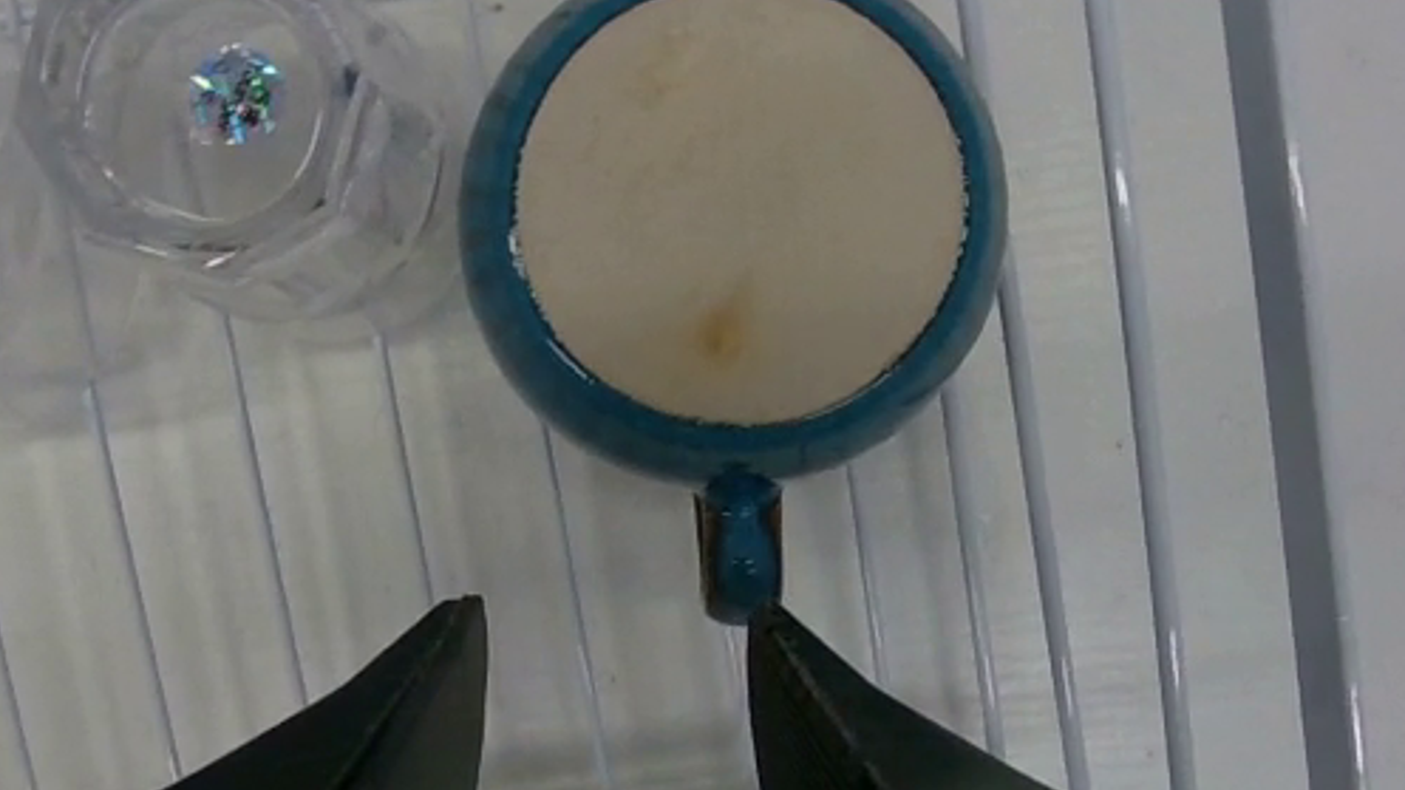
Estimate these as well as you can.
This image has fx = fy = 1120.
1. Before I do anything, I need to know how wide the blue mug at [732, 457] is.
About 3.1 in across.
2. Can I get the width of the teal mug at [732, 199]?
It measures about 3.1 in.
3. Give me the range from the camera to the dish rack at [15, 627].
9.8 in.
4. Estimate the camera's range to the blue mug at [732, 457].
It's about 6.5 in away.
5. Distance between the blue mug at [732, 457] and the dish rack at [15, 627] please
It comes to 7.1 in.
